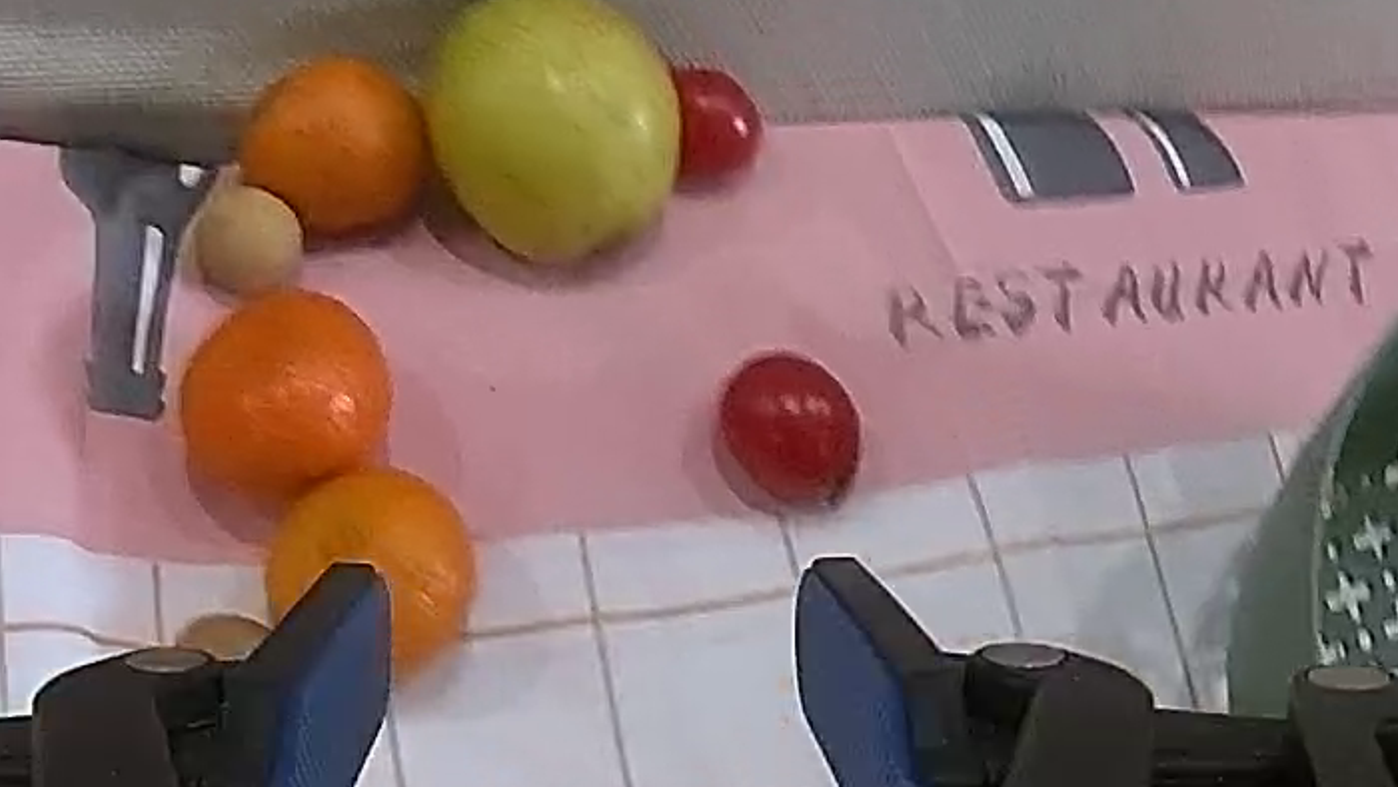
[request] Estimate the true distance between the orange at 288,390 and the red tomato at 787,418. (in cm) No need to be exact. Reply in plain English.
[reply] In the real scene, the orange at 288,390 and the red tomato at 787,418 are separated by 11 centimeters, point to point.
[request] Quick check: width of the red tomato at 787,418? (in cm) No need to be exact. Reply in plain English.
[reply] The red tomato at 787,418 measures 3 centimeters across.
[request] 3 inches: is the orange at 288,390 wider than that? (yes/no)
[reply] No.
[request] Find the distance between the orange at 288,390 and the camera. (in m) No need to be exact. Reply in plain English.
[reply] In camera coordinates, the orange at 288,390 has a depth of 0.31 meters.
